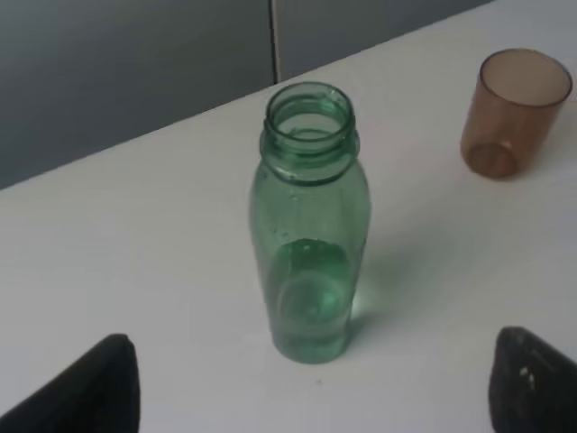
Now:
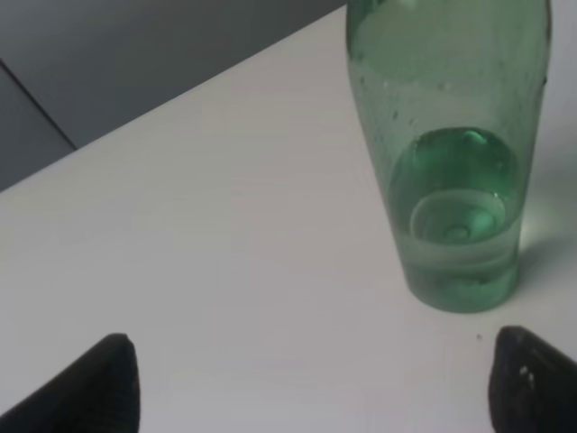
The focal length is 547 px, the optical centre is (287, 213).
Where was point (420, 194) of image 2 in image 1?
[287, 281]
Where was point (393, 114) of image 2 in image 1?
[274, 230]
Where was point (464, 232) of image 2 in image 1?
[315, 309]
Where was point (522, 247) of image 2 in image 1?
[353, 316]
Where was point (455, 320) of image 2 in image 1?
[303, 369]
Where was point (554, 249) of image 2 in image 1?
[375, 318]
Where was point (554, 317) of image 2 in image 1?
[371, 369]
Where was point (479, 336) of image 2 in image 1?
[319, 381]
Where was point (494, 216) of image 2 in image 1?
[334, 299]
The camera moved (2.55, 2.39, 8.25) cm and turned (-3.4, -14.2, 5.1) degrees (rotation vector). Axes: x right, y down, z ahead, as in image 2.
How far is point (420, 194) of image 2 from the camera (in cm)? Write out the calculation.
In image 1: (287, 281)
Lens distortion: small
Corrected for the turn = (287, 281) rotated by (3.4, 14.2, -5.1) degrees = (430, 243)
Disparity in y = 243 - 194 = 49 px
Pixels from centre = 243 - 213 = 30 px
Depth = (focal length * move down - pixels from centre * move ahead) / disparity = (547 * 2.39 - 30 * 8.25) / 49 = (1307.33 - 247.5) / 49 = 1059.83 / 49 = 21.6 cm
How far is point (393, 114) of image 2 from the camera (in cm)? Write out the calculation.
In image 1: (274, 230)
Lens distortion: small
Corrected for the turn = (274, 230) rotated by (3.4, 14.2, -5.1) degrees = (412, 192)
Disparity in y = 192 - 114 = 78 px
Pixels from centre = 192 - 213 = -21 px
Depth = (focal length * move down - pixels from centre * move ahead) / disparity = (547 * 2.39 - (-21) * 8.25) / 78 = (1307.33 - (-173.25)) / 78 = 1480.58 / 78 = 19.0 cm
